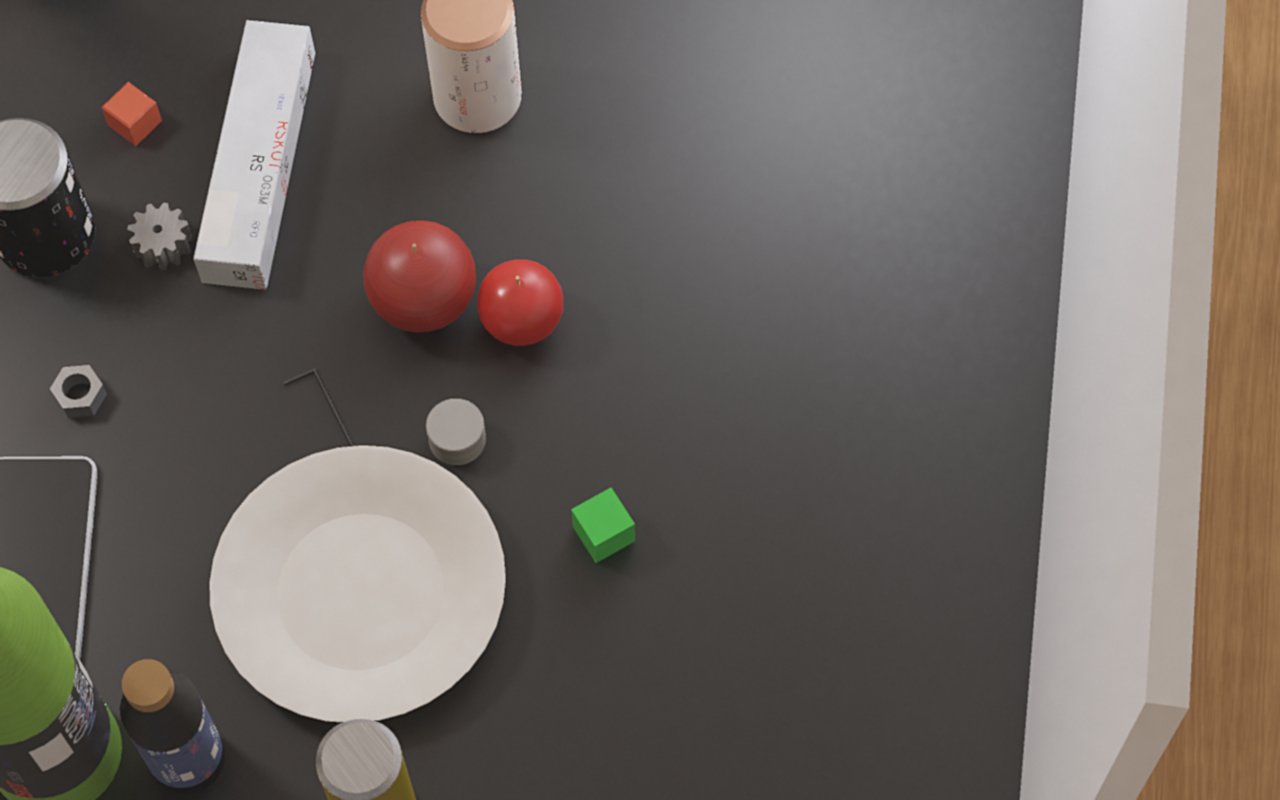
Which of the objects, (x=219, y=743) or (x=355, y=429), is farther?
(x=355, y=429)

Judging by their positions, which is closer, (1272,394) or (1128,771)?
(1128,771)

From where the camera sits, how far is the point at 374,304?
6.087 feet

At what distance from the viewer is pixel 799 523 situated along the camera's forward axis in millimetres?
1827

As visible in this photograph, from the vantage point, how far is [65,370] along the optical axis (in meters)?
1.86

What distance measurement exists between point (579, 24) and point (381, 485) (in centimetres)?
41.0

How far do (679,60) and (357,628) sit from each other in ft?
1.67

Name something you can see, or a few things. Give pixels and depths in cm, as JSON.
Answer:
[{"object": "cylinder", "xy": [456, 431], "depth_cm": 183.0}, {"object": "box", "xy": [255, 155], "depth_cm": 191.2}]

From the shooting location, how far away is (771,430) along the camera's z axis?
1857 millimetres

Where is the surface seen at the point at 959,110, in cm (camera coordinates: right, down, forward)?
(24.0, -21.7, 196.7)

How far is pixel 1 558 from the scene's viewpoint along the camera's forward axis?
5.944 ft

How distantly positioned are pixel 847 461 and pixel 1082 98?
32.5cm

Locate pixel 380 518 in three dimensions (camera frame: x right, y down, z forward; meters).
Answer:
(-0.181, 0.083, 1.827)

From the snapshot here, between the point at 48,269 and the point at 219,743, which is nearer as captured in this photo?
the point at 219,743

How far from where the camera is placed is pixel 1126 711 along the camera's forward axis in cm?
127.1

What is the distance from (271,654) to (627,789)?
10.18 inches

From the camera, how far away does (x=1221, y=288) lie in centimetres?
266.1

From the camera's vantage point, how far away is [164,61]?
199.1cm
